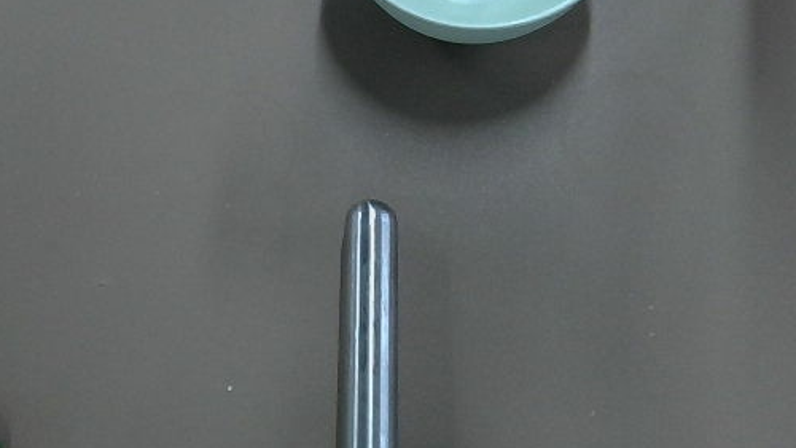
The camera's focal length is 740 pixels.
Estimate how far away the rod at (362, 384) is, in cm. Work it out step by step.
True span ≈ 2.6 cm
Endpoints: (338, 384), (397, 384)
Apparent span = 397 - 338 = 59 px
Distance from the camera = focal length * true span / apparent span = 740 * 2.6 / 59 = 32.6 cm
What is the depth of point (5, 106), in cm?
38.1
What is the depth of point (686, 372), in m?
0.324
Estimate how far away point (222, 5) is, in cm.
38.6
